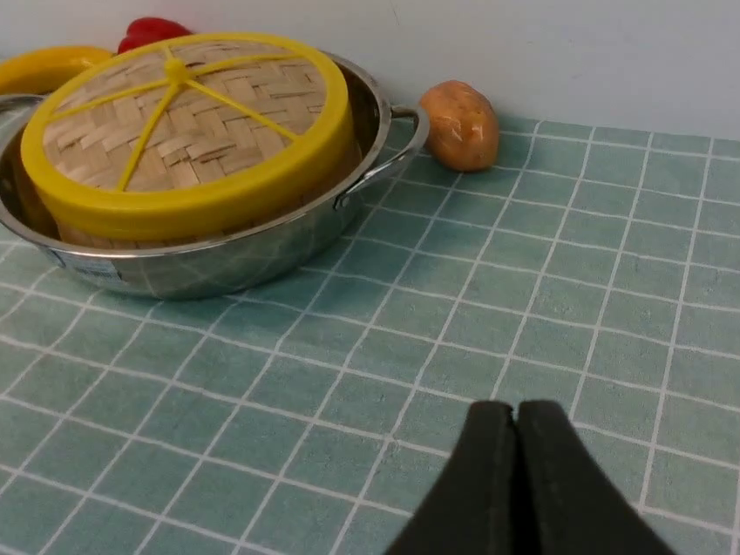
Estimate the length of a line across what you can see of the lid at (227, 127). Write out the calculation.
Real size: about 20.8 cm
Endpoints: (30, 174), (347, 99)
Size in pixels = sqrt((347 - 30)^2 + (174 - 99)^2) = 326 px
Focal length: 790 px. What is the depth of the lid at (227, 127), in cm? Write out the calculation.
Depth = focal length * real size / size in pixels = 790 * 20.8 / 326 = 50.4 cm
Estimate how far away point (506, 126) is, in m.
0.682
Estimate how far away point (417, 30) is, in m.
0.661
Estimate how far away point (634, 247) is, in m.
0.551
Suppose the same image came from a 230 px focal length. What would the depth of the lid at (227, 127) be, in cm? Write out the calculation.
Depth = focal length * real size / size in pixels = 230 * 20.8 / 326 = 14.7 cm
